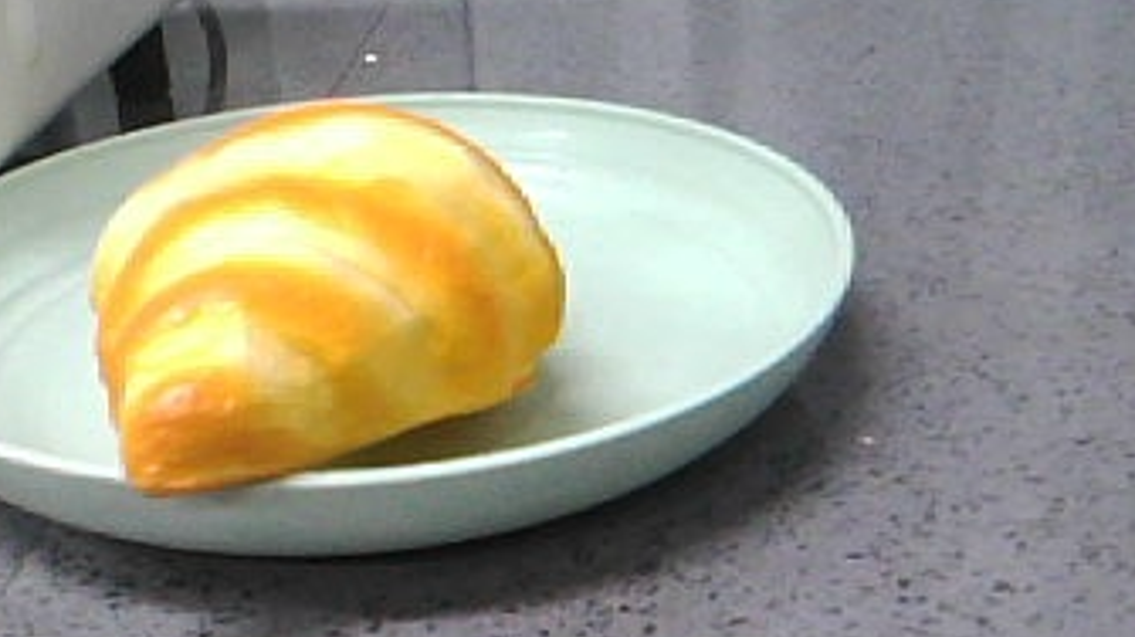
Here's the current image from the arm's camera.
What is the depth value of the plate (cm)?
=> Looking through the camera, the plate is about 36 cm away.
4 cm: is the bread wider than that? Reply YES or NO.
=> YES.
